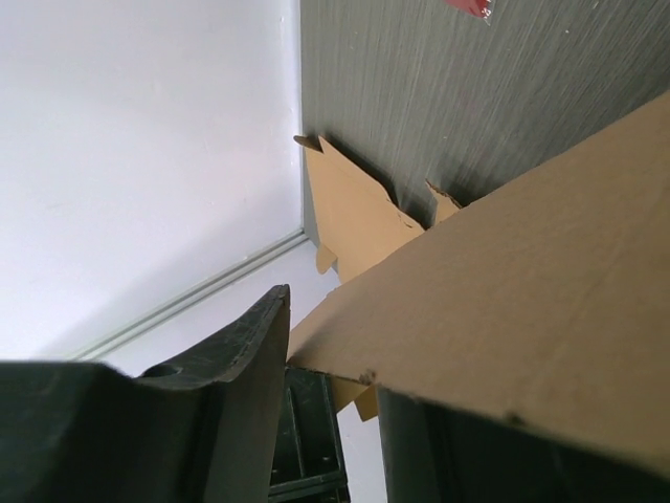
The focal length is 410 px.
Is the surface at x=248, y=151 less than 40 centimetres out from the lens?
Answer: No.
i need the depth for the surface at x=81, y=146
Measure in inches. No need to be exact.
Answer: 20
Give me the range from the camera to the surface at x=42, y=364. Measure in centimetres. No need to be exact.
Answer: 3
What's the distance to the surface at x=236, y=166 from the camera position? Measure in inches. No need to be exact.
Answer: 28
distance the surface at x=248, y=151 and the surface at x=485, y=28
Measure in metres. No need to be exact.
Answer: 0.47
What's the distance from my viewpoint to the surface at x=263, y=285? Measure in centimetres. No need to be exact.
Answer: 96
